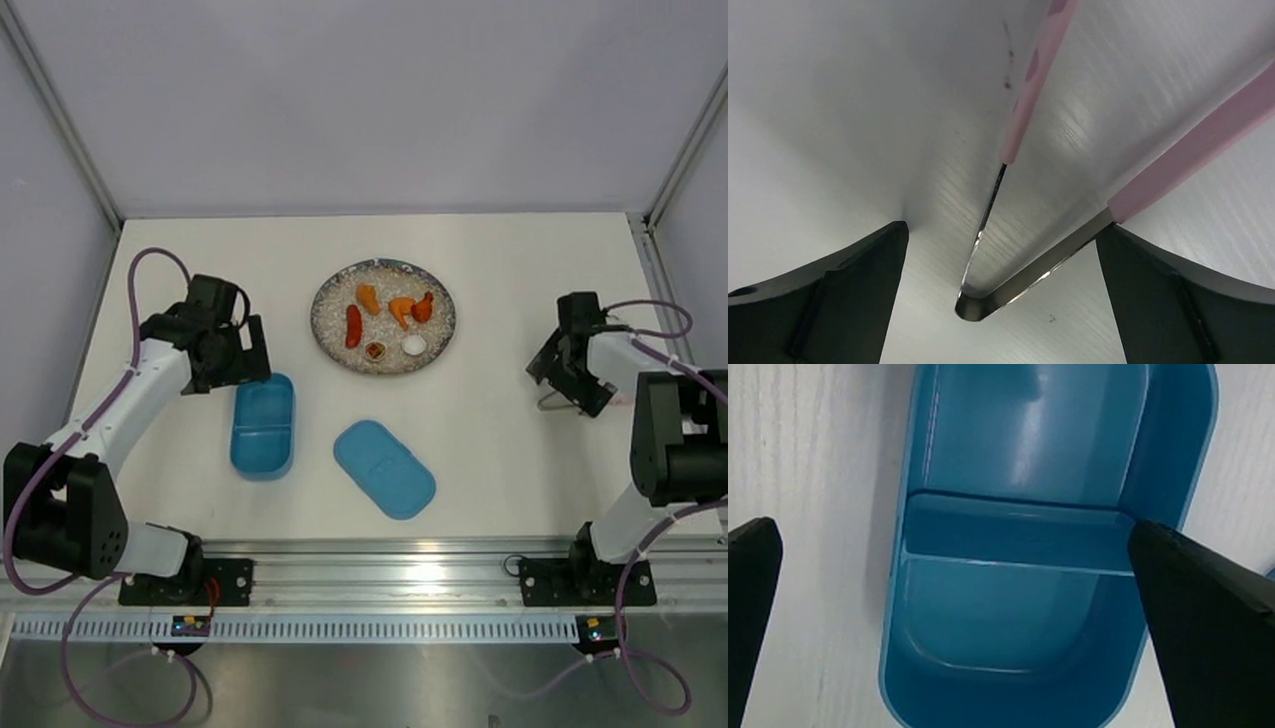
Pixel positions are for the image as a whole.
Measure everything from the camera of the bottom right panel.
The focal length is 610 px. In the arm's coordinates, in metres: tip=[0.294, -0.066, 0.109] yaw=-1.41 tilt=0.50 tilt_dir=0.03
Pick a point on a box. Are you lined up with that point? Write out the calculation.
Box: pixel (1051, 516)
Spot straight below the gripper: (945, 417)
Error right in the image ≈ 0.045 m
Error up in the image ≈ -0.044 m
Image right, in the arm's axes = (cos(yaw), sin(yaw)) = (cos(-1.41), sin(-1.41)) = (0.160, -0.987)
Image up, in the arm's axes = (-sin(yaw), cos(yaw)) = (0.987, 0.160)
Move = error right × image right + error up × image up = 0.045 × (0.160, -0.987) + (-0.044) × (0.987, 0.160) = (-0.036, -0.051) m
Target = tip + move = (0.294, -0.066) + (-0.036, -0.051) = (0.258, -0.117) m
Distance to move = √((-0.036)² + (-0.051)²) = 0.062 m
Lined up (within 0.02 m)? 0.062 ≥ 0.02, so no
